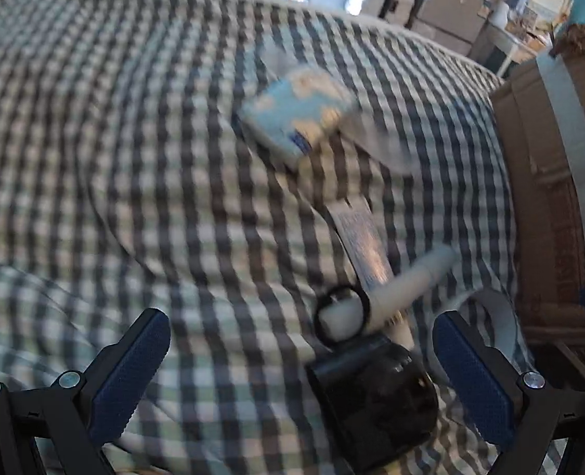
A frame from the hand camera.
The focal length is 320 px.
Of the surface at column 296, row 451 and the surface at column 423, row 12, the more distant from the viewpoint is the surface at column 423, row 12.
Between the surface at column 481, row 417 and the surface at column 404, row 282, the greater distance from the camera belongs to the surface at column 404, row 282.
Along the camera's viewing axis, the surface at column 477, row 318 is 236 mm out.
